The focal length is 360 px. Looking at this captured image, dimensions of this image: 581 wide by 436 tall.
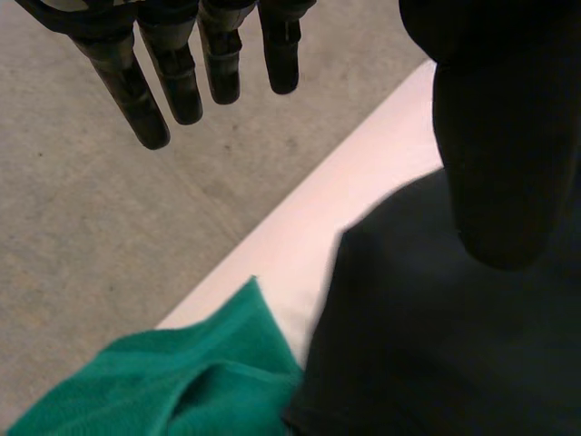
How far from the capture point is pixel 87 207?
555mm

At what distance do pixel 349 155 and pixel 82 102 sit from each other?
454 millimetres

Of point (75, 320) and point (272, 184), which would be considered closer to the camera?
point (75, 320)

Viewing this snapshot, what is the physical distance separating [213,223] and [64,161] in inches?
9.93

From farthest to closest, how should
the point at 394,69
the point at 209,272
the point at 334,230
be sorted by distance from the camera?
the point at 394,69, the point at 209,272, the point at 334,230

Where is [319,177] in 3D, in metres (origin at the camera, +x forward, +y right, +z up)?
(0.684, 0.053, 0.083)

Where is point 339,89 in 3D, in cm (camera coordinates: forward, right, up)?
(76.8, 10.3, 28.5)

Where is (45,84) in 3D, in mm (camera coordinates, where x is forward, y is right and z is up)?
(522, -363, 201)

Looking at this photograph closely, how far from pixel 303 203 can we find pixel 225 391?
0.397m

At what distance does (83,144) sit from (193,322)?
32.3 centimetres

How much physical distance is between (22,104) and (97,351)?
0.390 meters

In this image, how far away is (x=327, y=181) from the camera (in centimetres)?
63.3

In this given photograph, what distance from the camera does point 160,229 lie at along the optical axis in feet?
1.996

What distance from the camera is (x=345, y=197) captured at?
1.726ft

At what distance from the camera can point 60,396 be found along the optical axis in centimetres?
35.0

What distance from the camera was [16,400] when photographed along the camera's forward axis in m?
0.524

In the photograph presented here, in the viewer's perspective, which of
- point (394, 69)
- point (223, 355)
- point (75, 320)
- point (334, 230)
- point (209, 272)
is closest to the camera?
point (223, 355)

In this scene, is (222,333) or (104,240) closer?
(222,333)

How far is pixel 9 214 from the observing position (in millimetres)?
509

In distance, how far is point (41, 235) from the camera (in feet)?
1.733

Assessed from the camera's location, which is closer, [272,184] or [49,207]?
[49,207]

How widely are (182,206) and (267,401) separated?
17.23 inches

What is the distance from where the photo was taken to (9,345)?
51.6cm
